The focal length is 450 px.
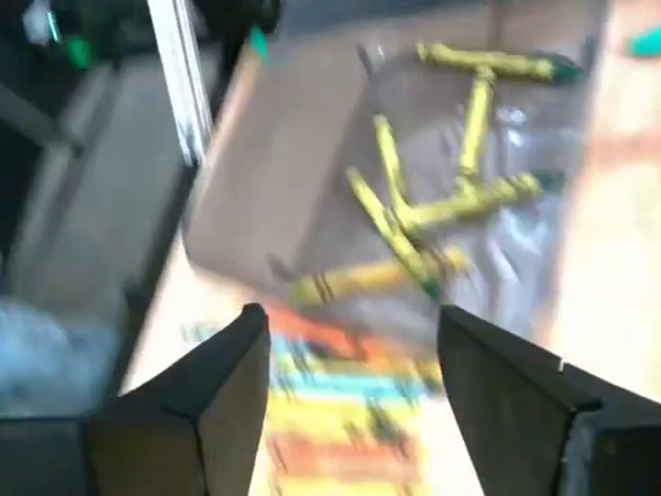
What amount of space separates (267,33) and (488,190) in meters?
0.222

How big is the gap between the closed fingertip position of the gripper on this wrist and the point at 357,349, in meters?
0.117

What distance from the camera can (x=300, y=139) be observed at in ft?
0.960

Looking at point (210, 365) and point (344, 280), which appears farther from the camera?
point (344, 280)

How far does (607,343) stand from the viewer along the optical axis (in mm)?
185

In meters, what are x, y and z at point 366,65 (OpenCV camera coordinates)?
(0.024, -0.120, 0.294)

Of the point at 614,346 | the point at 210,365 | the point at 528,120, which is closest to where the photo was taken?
the point at 210,365

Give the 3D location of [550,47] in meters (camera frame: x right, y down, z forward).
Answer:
(0.123, -0.112, 0.251)

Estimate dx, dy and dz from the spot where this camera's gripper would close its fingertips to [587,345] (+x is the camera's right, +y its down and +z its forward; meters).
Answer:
(0.099, 0.022, 0.078)

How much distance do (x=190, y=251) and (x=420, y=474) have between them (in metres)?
0.190

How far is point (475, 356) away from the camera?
0.086 metres

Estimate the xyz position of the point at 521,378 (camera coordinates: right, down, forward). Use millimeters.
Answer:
(30, 21, 71)

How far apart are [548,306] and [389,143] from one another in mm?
123

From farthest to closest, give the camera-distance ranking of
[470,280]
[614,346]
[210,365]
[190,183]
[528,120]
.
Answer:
[190,183], [528,120], [470,280], [614,346], [210,365]

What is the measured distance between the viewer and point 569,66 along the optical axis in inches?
9.50

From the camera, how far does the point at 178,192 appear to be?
1.042 ft

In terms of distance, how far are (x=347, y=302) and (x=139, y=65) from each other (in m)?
0.322

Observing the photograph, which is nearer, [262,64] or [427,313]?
[427,313]

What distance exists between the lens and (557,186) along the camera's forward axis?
21.8cm

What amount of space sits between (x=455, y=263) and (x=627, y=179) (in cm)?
8.7

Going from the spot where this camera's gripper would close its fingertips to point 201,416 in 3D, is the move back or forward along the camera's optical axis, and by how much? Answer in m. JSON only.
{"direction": "back", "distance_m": 0.052}

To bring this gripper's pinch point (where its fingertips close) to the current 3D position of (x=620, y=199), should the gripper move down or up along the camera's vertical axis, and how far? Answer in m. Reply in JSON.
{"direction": "up", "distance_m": 0.041}

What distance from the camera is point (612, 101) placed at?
22.5 centimetres

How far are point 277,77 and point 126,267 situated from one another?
17.4cm

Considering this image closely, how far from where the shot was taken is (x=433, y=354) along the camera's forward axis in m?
0.209

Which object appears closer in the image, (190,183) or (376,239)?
(376,239)

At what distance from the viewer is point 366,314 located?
0.228m
